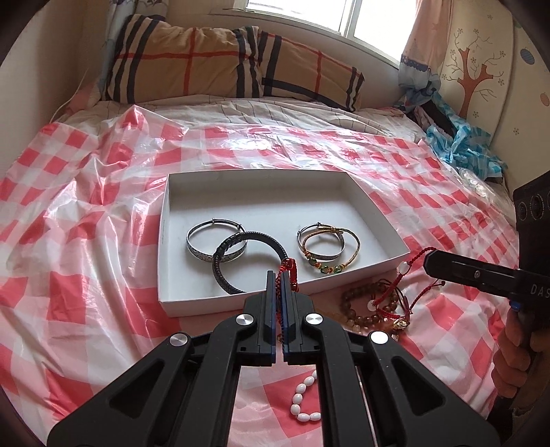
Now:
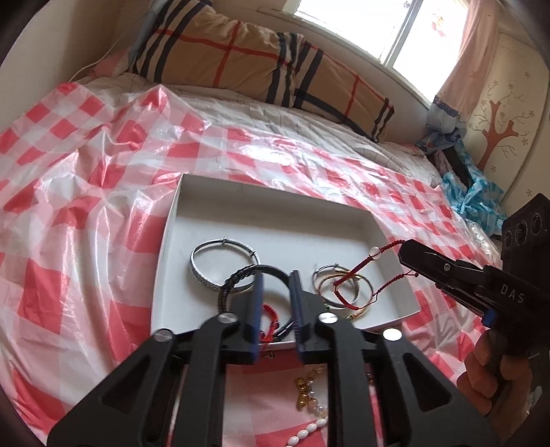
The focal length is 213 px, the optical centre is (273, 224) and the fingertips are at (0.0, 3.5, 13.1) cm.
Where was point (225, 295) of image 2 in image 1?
[217, 261]
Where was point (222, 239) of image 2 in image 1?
[211, 220]
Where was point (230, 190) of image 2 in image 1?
[212, 179]
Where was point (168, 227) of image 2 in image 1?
[163, 222]
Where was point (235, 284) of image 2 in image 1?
[225, 251]
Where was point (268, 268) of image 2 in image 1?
[254, 233]
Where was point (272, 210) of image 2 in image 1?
[253, 188]
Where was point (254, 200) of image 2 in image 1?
[235, 184]
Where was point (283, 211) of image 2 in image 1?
[263, 188]
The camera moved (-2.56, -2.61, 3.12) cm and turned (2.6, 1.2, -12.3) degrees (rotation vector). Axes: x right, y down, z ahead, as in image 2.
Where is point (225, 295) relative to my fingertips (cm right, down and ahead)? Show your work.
In image 1: (217, 261)
Lens distortion: too large to triangulate
Estimated depth ≈ 16.0 cm
Right of the camera ≈ -3.9 cm
Down from the camera ≈ 5.7 cm
From the fingertips = (right, down, depth) - fingertips = (-3.9, 5.7, 16.0) - (0.0, 3.5, 13.1) = (-3.9, 2.2, 2.9) cm
Between the fingers? no
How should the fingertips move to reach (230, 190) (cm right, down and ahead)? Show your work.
In image 1: (212, 179)
Lens distortion: too large to triangulate
Estimated depth ≈ 25.2 cm
Right of the camera = (x - centre x) · depth / focal length = (230 - 273) · 25.2 / 213 = -5.1 cm
Down from the camera = (y - centre y) · depth / focal length = (190 - 224) · 25.2 / 213 = -4.0 cm
From the fingertips = (right, down, depth) - fingertips = (-5.1, -4.0, 25.2) - (0.0, 3.5, 13.1) = (-5.1, -7.5, 12.1) cm
Between the fingers? no
